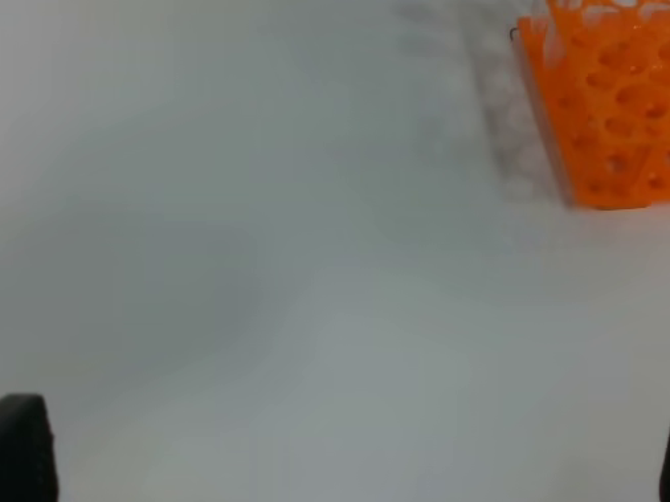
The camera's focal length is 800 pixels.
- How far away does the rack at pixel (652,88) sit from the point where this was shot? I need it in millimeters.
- Approx. 385mm
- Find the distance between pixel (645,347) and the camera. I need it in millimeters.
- Approx. 365mm
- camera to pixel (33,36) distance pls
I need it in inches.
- Approx. 19.7in
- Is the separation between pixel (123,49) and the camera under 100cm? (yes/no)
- Yes
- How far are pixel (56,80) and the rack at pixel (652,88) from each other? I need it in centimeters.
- Approx. 32.9cm
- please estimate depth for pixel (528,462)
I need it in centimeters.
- Approx. 33.2cm
